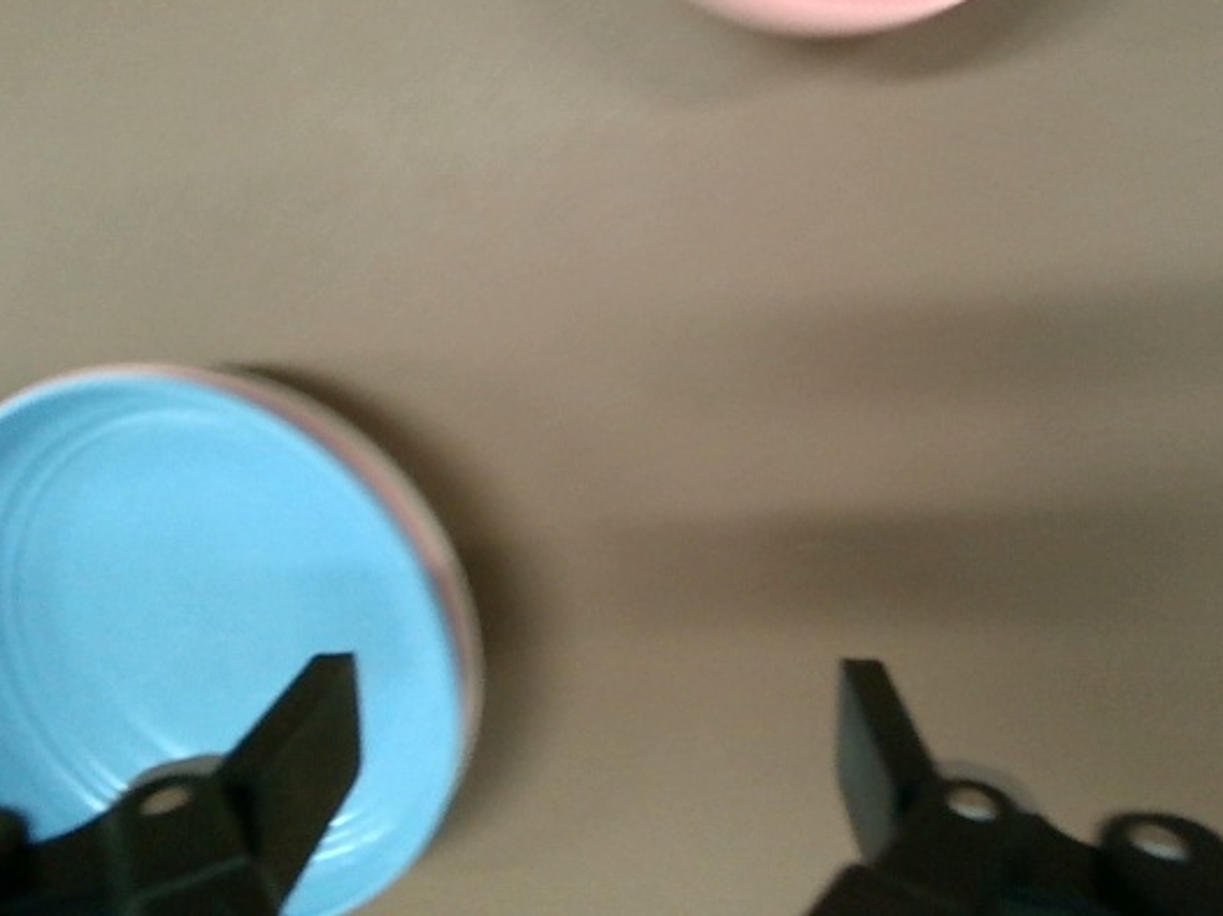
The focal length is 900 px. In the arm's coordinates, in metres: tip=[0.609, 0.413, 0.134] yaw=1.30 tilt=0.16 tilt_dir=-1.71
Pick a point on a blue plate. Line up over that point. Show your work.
Blue plate: pixel (145, 538)
Where the gripper would land: (696, 485)
Error right in the image ~ -0.194 m
Error up in the image ~ -0.022 m
Image right, in the arm's axes = (cos(yaw), sin(yaw)) = (cos(1.30), sin(1.30)) = (0.267, 0.964)
Image up, in the arm's axes = (-sin(yaw), cos(yaw)) = (-0.964, 0.267)
Move = error right * image right + error up * image up = -0.194 * (0.267, 0.964) + (-0.022) * (-0.964, 0.267) = (-0.031, -0.193) m
Target = tip + move = (0.609, 0.413) + (-0.031, -0.193) = (0.578, 0.220) m
Length of the move = sqrt((-0.031)**2 + (-0.193)**2) = 0.195 m
Lined up to begin with (within 0.02 m)? 0.195 >= 0.02, so no
